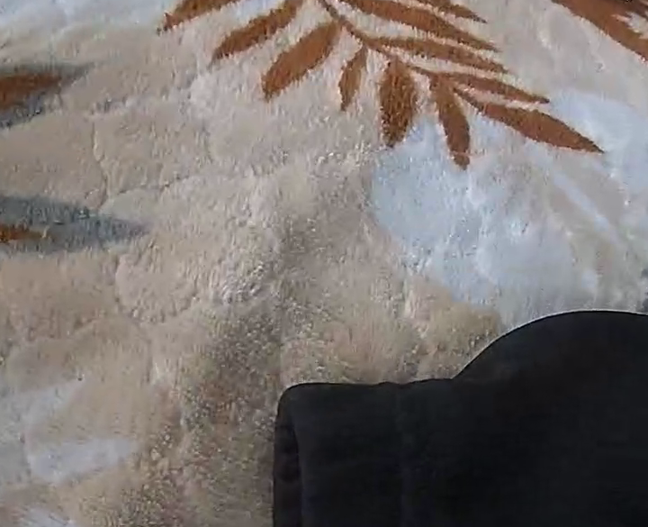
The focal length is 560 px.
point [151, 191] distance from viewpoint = 129 millimetres
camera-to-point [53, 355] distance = 112 millimetres
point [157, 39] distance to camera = 141 millimetres
